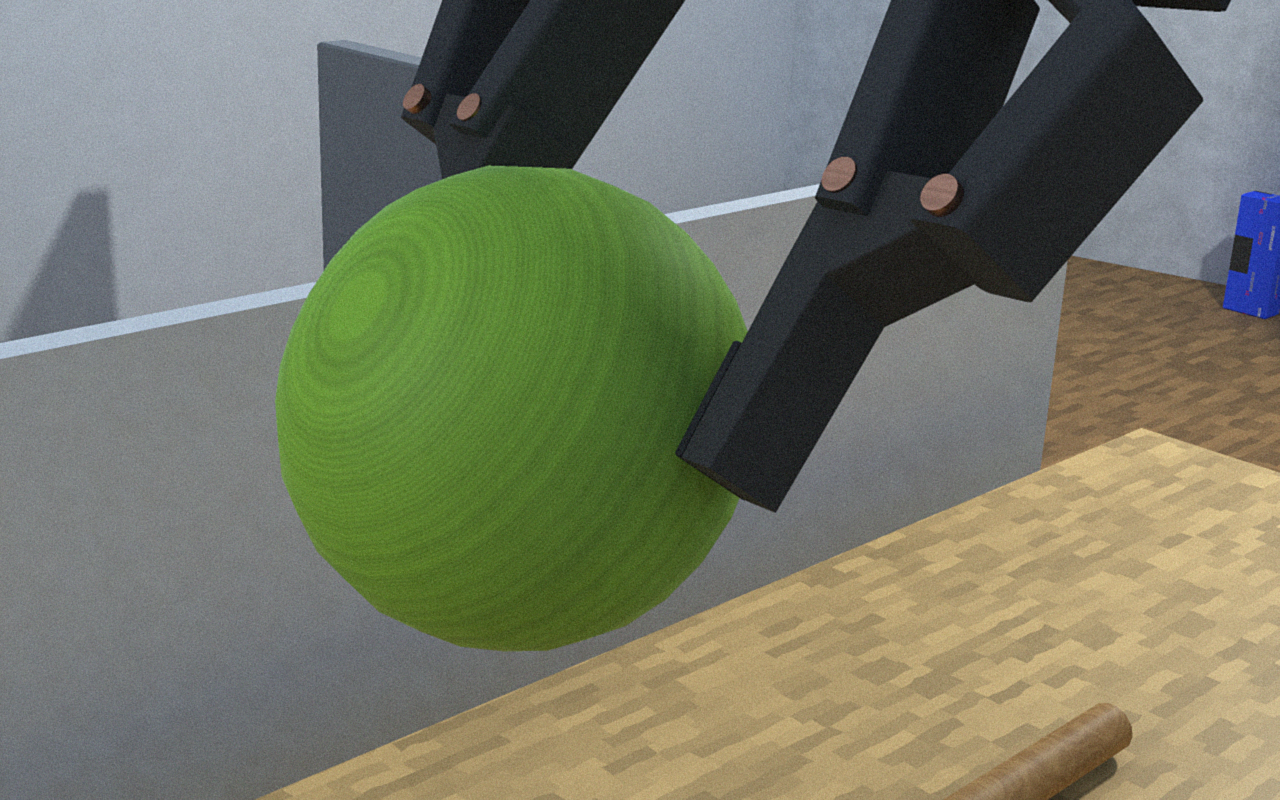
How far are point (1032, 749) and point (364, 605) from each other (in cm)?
35.1

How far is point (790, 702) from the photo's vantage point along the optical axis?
85.7 cm

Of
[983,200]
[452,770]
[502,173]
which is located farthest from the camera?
[452,770]

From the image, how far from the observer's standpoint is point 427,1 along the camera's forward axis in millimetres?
3337

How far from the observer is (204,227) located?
9.832ft

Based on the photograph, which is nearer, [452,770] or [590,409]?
[590,409]

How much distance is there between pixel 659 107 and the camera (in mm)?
4098

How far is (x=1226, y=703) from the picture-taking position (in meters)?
0.87

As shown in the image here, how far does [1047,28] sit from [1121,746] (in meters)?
3.59

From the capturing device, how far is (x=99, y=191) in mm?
2792

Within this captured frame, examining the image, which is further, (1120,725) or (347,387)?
(1120,725)

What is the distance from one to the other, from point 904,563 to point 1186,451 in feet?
1.02

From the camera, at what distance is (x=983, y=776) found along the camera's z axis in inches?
29.75

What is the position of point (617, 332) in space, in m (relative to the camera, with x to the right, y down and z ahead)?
(-0.003, -0.008, 0.191)

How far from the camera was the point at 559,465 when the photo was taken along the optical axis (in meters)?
0.19

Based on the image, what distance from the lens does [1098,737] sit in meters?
0.80

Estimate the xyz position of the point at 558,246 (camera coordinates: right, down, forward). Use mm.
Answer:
(-9, -18, 194)

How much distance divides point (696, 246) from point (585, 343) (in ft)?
0.10

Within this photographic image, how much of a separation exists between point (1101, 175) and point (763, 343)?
0.04 m

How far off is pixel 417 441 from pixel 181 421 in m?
0.62

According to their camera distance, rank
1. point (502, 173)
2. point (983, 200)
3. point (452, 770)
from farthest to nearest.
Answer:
point (452, 770), point (502, 173), point (983, 200)

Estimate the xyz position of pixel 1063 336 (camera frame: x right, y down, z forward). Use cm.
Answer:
(91.5, -13.7, 361.2)
